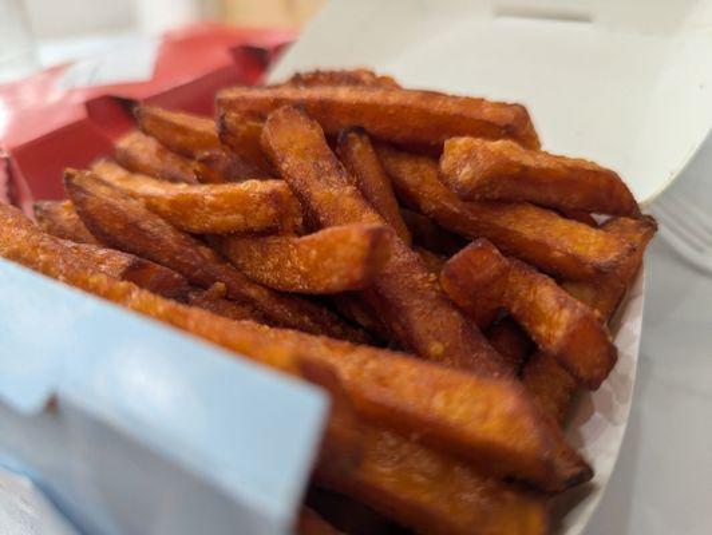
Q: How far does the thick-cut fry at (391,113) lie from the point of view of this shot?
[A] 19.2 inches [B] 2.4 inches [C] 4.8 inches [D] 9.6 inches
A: D
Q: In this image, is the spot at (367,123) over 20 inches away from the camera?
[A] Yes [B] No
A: B
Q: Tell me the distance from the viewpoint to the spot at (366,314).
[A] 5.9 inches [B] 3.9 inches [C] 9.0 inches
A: C
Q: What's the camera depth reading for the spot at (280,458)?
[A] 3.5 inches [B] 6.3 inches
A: B
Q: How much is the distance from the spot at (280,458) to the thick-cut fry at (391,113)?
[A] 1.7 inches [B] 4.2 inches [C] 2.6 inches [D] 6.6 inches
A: B
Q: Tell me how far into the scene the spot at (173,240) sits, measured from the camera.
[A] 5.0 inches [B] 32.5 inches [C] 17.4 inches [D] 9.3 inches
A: D
